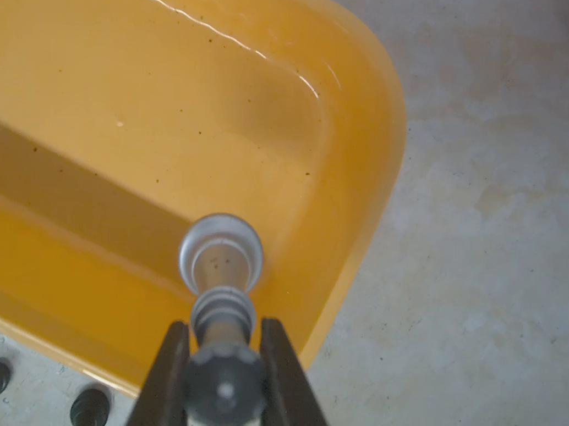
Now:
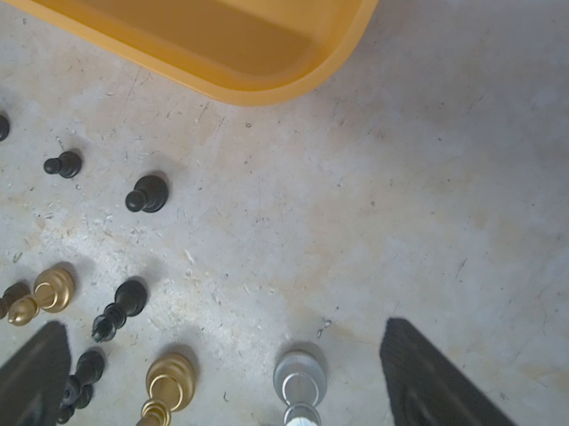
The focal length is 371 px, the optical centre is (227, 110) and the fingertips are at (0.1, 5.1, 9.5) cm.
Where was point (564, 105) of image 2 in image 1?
[490, 330]
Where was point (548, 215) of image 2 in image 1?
out of view
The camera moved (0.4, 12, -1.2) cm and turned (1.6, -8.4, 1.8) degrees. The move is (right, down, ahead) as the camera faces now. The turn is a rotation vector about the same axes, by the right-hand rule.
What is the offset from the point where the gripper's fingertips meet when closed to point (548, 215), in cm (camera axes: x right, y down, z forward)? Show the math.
Same point in image 1: out of view, so can't triangulate
Depth ≈ 19.5 cm
Right of the camera ≈ 17.0 cm
Down from the camera ≈ 5.1 cm
From the fingertips = (right, down, depth) - fingertips = (17.0, 5.1, 19.5) - (0.1, 5.1, 9.5) = (16.9, 0.0, 10.0) cm
Would the fingertips close on that exact spot? no
